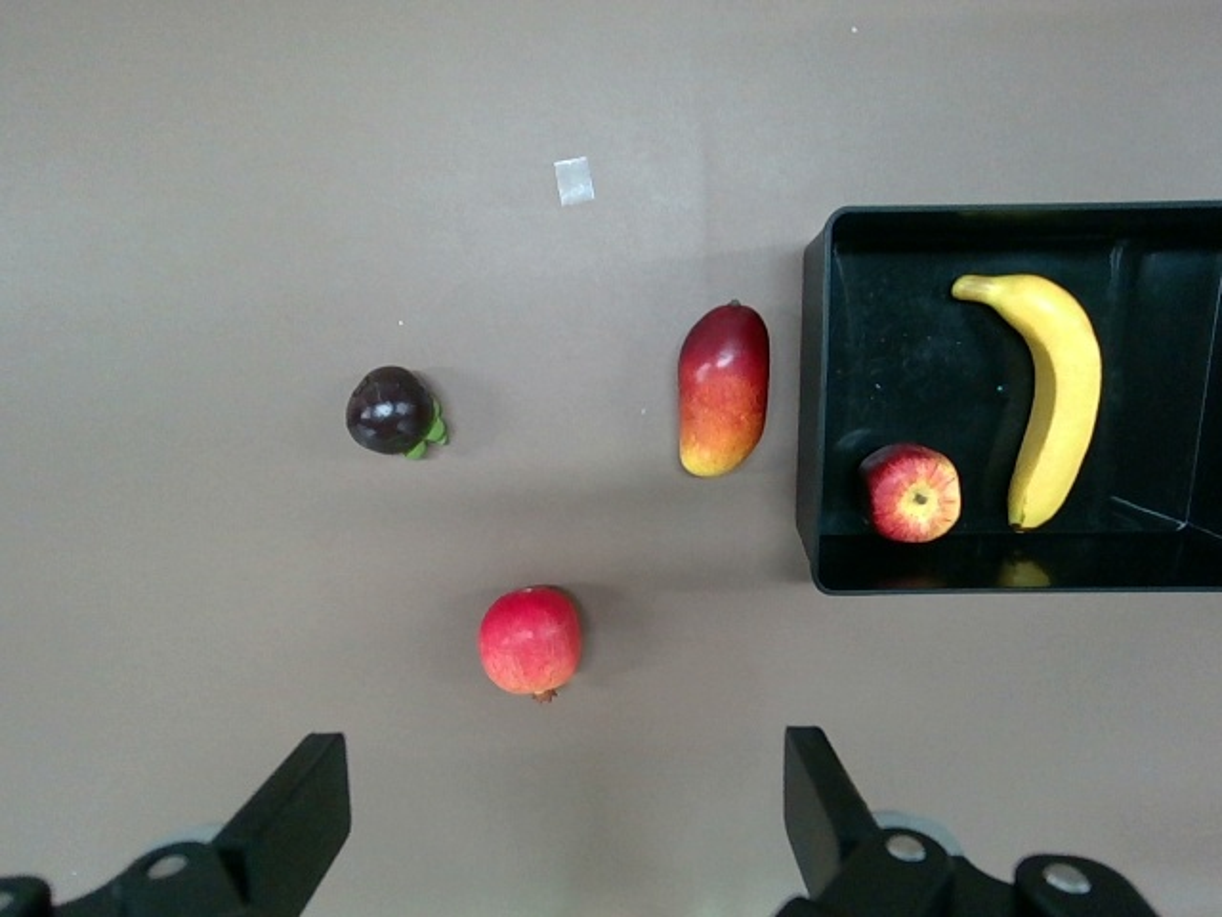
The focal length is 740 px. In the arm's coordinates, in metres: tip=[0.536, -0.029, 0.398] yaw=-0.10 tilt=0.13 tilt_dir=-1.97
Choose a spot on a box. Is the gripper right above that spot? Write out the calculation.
Box: pixel (818, 402)
Where the gripper would land: (623, 437)
Gap right in the image ≈ 0.125 m
Gap up in the image ≈ 0.037 m
Image right, in the arm's axes = (cos(yaw), sin(yaw)) = (cos(-0.10), sin(-0.10)) = (0.995, -0.100)
Image up, in the arm's axes = (-sin(yaw), cos(yaw)) = (0.100, 0.995)
Move = gap right × image right + gap up × image up = 0.125 × (0.995, -0.100) + 0.037 × (0.100, 0.995) = (0.128, 0.024) m
Goal = tip + move = (0.536, -0.029) + (0.128, 0.024) = (0.664, -0.005) m
Length of the move = √(0.128² + 0.024²) = 0.130 m
Lined up (within 0.02 m)? 0.130 ≥ 0.02, so no
